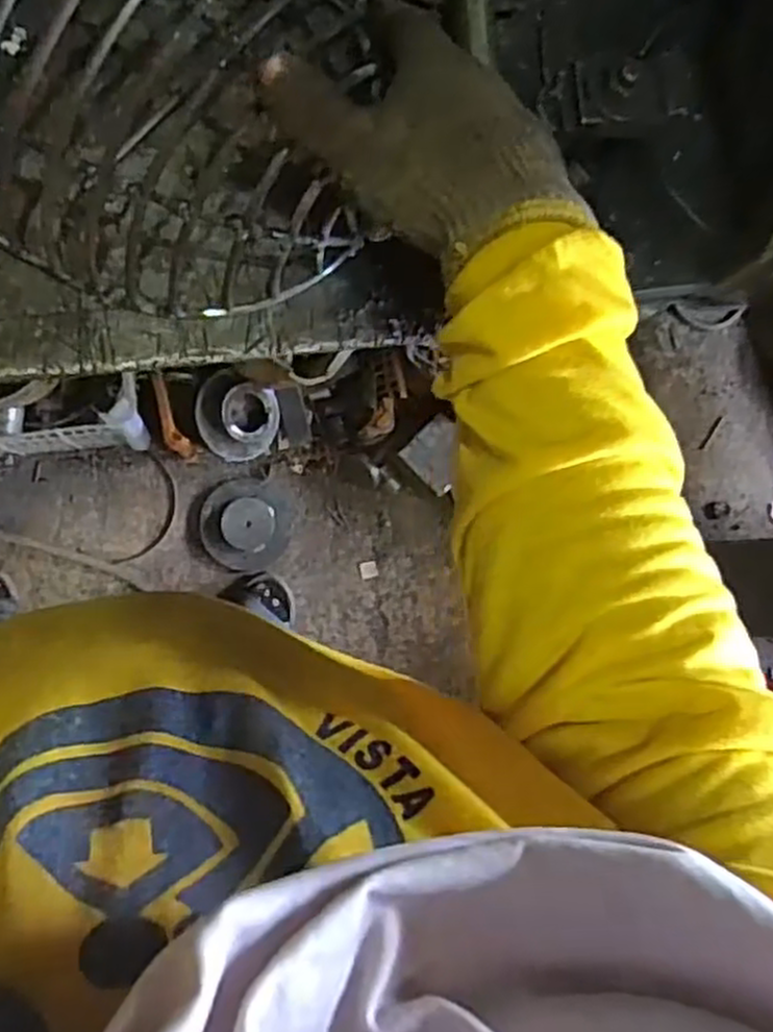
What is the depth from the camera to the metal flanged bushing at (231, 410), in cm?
120.1
